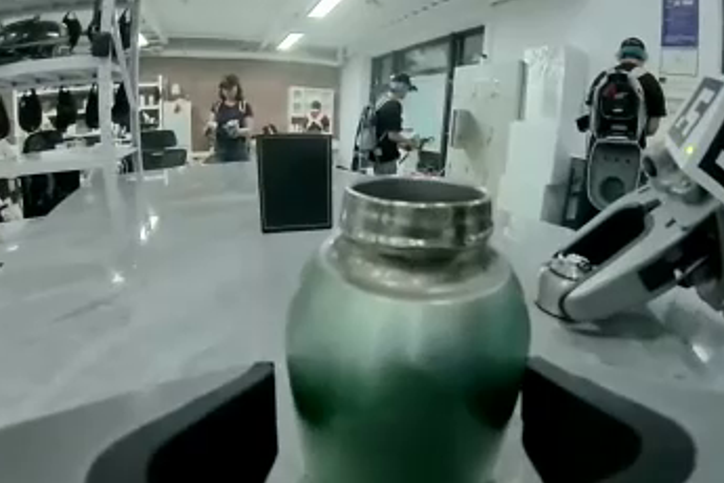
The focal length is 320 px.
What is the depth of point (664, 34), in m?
1.880
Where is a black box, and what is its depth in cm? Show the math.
Location: (292, 160)
Endpoints: (258, 184), (329, 180)
Apparent size = √((329 − 258)² + (184 − 180)²) = 71 px
True size ≈ 8.5 cm
Depth = focal length × true size ÷ apparent size = 320 × 8.5 ÷ 71 = 38.3 cm
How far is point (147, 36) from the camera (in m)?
4.076
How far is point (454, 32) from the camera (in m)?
4.229
